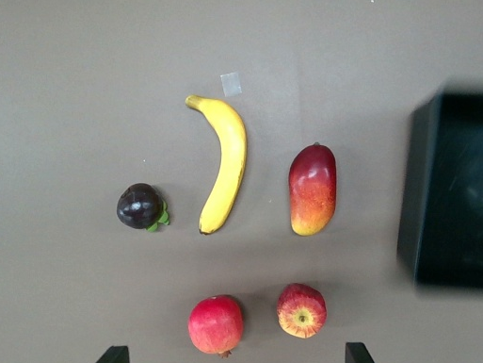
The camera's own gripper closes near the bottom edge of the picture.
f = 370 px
Q: If the hand keeps moving straight where it points, how far until the fingertips are level with the banana in inches? Round it. Tell me briefly.
A: Looks like 13 inches.
Q: To center the gripper on the oval fruit at (313,172), go left or right? Tell me briefly.
A: Looks like right.
Q: Move the end effector until it points at the banana — how far in each direction, sideways and vertical in inches? Round it. Answer in a sentence.
A: The move is 2 inches to the left and 6 inches up.
Q: which way in the cam pic up or down so the jaws face the oval fruit at (313,172)
Answer in a sentence.
A: I'd say up.
